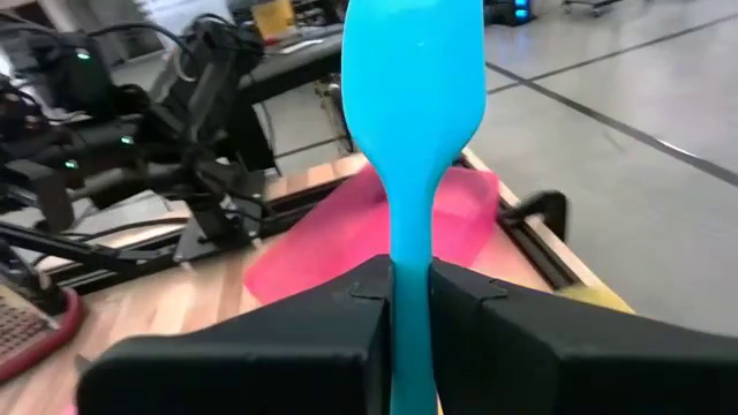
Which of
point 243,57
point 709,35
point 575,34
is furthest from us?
point 575,34

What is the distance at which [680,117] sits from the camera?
85.33 inches

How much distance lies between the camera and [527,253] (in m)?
0.403

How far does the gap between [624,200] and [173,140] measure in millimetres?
1918

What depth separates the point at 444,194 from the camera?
0.498m

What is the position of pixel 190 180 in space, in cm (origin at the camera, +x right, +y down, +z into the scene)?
(-22.7, -3.8, 47.5)

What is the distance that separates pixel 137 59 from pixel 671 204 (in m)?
6.318

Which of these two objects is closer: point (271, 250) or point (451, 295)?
point (451, 295)

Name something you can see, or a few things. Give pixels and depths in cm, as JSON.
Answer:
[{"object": "pink bin", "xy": [346, 248], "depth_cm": 49.5}]

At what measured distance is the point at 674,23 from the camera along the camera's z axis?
11.291 feet

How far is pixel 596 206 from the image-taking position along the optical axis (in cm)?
173.3

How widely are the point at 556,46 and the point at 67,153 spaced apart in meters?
4.309

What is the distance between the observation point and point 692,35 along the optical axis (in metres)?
3.129

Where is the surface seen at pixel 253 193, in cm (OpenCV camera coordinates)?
(-19.7, -2.9, 64.0)

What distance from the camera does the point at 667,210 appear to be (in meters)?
1.610

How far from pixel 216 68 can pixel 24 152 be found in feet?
0.969

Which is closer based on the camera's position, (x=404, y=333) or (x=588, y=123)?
(x=404, y=333)

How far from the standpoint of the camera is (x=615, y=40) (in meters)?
3.443
